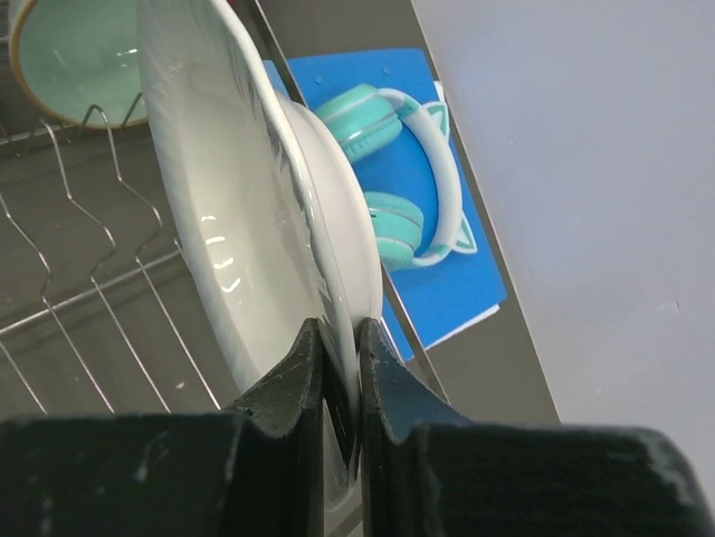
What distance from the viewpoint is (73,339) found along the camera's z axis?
30.3cm

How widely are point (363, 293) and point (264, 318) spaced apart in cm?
10.7

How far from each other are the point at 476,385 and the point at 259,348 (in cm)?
33.8

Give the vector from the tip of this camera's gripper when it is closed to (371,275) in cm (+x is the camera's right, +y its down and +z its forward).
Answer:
(0.9, -1.9, 0.7)

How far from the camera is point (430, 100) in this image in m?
0.509

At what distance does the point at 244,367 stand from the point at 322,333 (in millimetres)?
128

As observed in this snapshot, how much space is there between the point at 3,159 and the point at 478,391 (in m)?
0.483

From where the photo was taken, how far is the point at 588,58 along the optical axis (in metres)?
0.402

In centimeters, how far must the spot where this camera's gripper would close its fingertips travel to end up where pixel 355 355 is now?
3.1

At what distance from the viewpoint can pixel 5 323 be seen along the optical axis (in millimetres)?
284

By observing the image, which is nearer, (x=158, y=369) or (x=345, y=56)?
(x=158, y=369)

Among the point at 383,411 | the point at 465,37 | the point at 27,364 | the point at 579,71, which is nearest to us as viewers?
the point at 383,411

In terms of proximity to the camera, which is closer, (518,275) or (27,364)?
(27,364)

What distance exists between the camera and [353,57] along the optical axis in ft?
1.495

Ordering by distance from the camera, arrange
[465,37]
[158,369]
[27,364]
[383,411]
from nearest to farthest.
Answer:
[383,411]
[27,364]
[158,369]
[465,37]

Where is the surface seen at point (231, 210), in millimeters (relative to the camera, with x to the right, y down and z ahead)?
(-68, -33, 235)

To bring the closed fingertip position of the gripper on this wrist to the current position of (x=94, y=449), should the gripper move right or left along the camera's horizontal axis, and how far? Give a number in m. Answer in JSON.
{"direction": "left", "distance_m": 0.016}

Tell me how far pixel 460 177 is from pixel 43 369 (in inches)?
17.58

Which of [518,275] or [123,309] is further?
[518,275]

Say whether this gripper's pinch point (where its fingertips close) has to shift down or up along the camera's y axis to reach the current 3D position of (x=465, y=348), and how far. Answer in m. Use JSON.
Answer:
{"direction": "down", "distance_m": 0.067}

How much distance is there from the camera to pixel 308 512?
0.251ft

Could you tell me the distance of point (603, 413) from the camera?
0.522m

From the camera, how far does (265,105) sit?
11.6 centimetres

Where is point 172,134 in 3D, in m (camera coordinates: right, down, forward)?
(-0.092, -0.068, 0.216)

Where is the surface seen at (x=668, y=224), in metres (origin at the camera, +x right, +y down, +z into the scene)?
(0.287, -0.044, 0.399)

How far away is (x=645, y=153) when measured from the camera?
393 millimetres

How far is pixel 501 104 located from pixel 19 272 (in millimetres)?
473
